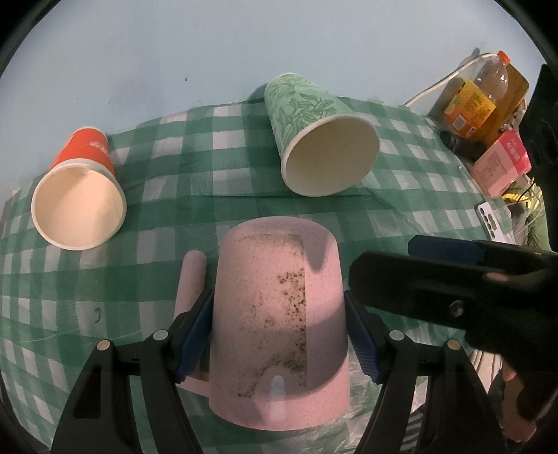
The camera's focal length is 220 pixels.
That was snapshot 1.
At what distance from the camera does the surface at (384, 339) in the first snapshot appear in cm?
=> 6.9 cm
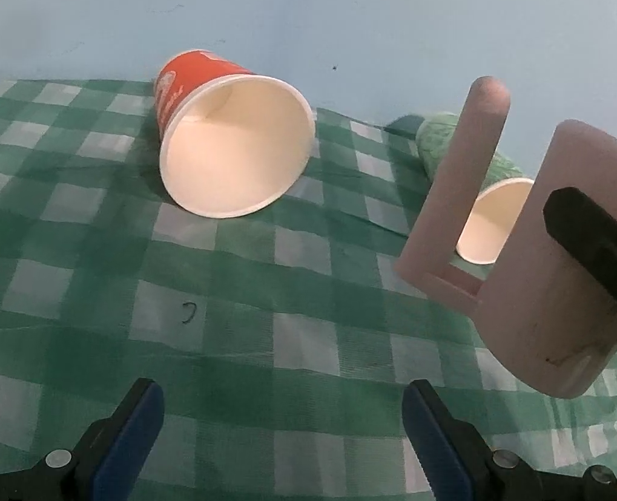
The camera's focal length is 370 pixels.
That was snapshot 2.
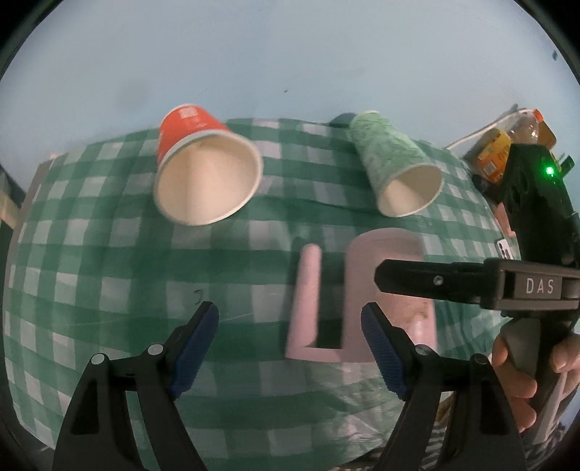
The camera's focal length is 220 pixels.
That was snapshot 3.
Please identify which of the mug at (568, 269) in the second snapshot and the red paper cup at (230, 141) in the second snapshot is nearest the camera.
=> the mug
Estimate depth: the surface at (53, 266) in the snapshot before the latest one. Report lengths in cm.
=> 15.5 cm
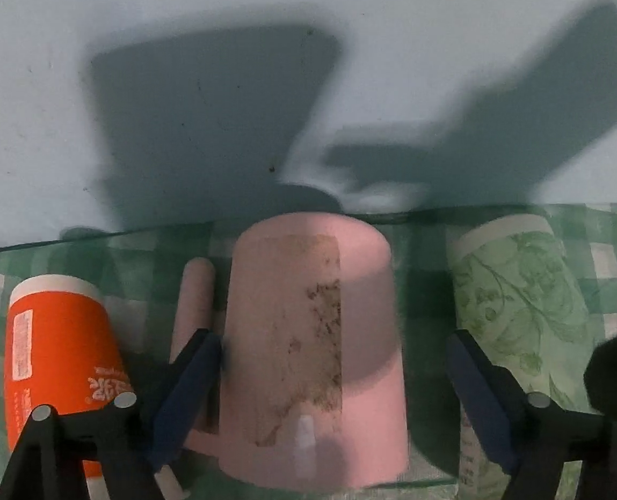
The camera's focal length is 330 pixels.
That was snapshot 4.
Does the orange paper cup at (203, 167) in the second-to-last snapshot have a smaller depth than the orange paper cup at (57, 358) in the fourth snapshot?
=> no
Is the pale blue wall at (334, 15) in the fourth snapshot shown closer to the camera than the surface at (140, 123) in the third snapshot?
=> yes
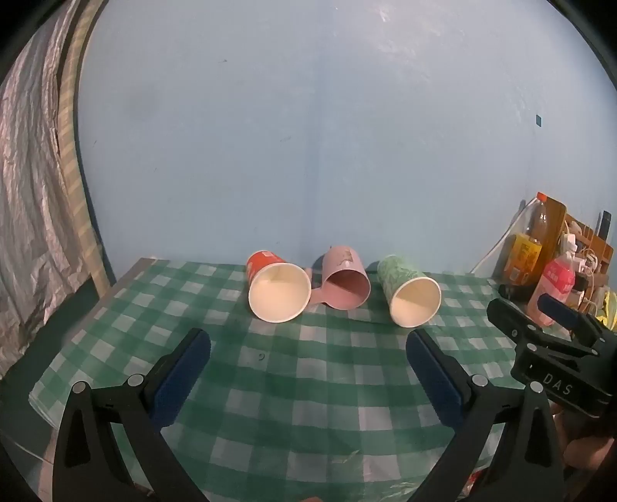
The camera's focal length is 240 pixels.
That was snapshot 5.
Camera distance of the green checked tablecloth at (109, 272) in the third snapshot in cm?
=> 14.9 cm
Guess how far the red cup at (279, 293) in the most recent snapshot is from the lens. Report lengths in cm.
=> 36.4 cm
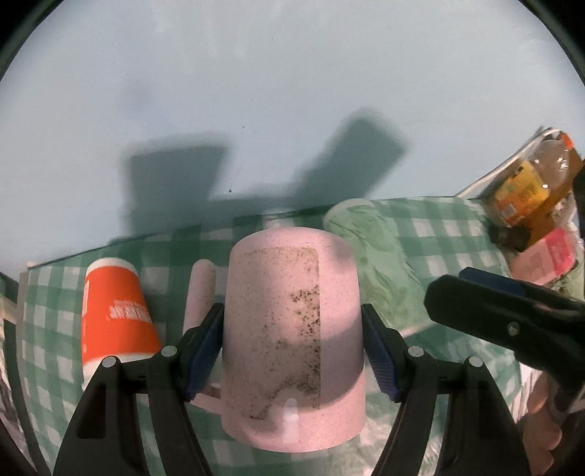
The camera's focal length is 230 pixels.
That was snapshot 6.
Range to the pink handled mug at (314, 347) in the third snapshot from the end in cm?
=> 9.7 cm
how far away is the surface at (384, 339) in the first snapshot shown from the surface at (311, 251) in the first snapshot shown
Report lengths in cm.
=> 5.0 cm
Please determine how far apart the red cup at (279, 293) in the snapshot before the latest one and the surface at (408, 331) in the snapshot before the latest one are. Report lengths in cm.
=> 20.9 cm
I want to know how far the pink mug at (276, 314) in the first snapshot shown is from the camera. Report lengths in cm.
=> 8.2 cm
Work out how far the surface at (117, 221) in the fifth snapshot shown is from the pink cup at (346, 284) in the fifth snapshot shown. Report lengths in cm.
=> 50.4 cm
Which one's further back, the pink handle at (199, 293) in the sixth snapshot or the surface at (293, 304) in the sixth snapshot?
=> the pink handle at (199, 293) in the sixth snapshot
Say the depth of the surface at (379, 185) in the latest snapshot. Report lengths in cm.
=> 25.6 cm
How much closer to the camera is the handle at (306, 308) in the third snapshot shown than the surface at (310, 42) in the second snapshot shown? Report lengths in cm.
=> 12.7 cm
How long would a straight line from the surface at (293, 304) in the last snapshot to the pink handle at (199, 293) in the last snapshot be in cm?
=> 8.1 cm
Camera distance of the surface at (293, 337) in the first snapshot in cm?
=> 7.8 cm
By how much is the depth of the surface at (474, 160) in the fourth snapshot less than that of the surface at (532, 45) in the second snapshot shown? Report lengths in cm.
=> 14.9 cm
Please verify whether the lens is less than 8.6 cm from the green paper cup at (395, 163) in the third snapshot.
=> no
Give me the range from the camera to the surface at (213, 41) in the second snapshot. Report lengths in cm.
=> 27.4 cm
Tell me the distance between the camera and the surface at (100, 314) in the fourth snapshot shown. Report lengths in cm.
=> 13.7 cm
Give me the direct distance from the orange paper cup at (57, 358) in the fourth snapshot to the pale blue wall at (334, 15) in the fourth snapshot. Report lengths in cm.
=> 15.7 cm
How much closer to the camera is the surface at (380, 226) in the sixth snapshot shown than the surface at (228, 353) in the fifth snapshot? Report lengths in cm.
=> 6.9 cm
